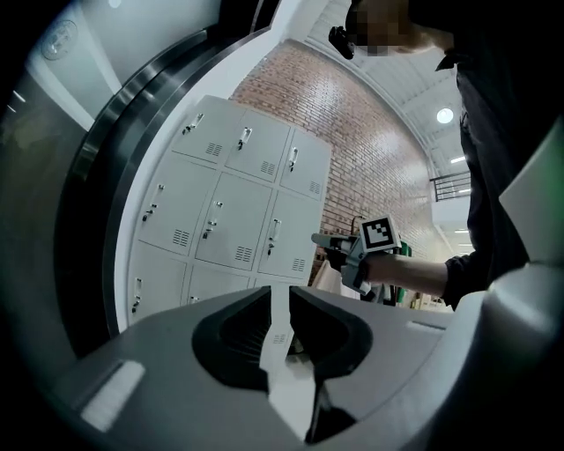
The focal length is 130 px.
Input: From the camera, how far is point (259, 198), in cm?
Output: 63.0cm
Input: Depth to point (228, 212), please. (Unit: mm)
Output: 576mm
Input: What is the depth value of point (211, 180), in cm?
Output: 55.4cm
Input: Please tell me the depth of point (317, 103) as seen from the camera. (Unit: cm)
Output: 134.9cm
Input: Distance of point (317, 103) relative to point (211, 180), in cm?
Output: 176.7cm
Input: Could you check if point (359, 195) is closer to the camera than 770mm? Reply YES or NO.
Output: NO
